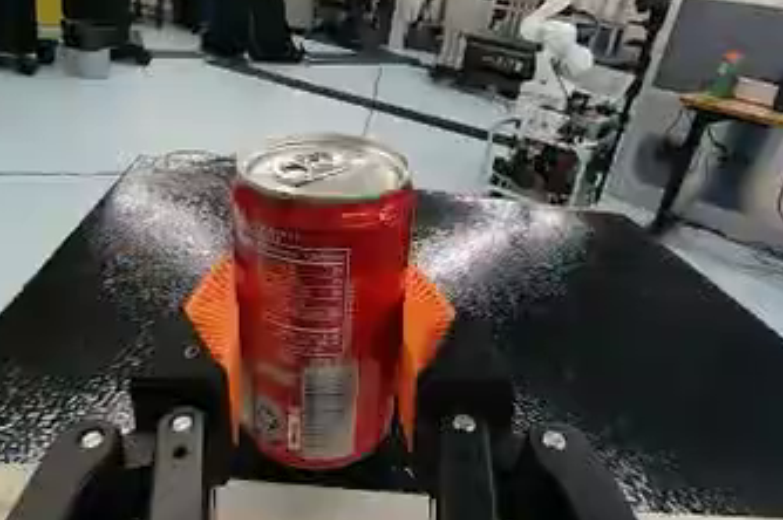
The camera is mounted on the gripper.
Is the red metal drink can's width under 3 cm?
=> No
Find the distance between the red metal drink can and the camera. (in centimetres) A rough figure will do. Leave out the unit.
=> 17
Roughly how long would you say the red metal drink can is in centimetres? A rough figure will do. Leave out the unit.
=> 11
